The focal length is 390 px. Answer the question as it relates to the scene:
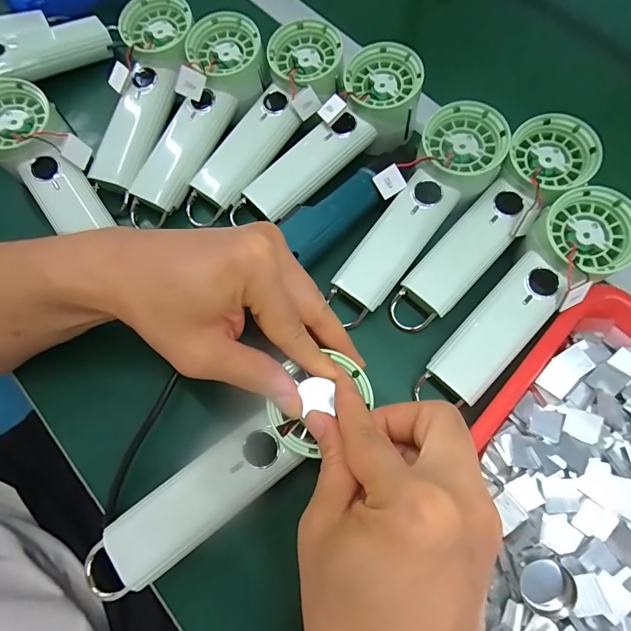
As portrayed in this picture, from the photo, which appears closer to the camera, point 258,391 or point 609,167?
point 258,391

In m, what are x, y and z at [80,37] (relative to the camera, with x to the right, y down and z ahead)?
(-0.230, -0.272, 0.378)

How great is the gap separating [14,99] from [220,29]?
175mm

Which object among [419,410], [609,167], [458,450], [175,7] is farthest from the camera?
[609,167]

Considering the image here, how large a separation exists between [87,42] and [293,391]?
40.9 centimetres

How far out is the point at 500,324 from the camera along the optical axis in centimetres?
27.0

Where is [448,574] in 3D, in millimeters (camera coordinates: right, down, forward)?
(45, 88, 132)

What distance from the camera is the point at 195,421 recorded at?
0.936ft

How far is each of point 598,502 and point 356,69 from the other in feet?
1.18

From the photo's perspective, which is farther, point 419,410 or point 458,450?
point 419,410

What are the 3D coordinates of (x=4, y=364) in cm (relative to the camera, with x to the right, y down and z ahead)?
(-21.0, 3.3, 26.2)

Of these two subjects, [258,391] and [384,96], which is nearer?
[258,391]

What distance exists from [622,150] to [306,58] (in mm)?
1005

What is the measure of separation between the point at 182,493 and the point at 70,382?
0.448 feet

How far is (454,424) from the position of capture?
179 millimetres

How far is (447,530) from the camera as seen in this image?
13.3 cm

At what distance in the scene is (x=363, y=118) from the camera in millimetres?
318

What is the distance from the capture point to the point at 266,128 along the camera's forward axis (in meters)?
0.33

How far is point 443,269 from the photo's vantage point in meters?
0.29

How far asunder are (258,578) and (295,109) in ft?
1.12

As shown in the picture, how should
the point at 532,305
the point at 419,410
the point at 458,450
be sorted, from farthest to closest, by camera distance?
the point at 532,305 > the point at 419,410 > the point at 458,450

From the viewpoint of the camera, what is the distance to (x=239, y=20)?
1.065ft

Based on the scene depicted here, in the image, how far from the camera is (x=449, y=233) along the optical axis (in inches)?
11.86
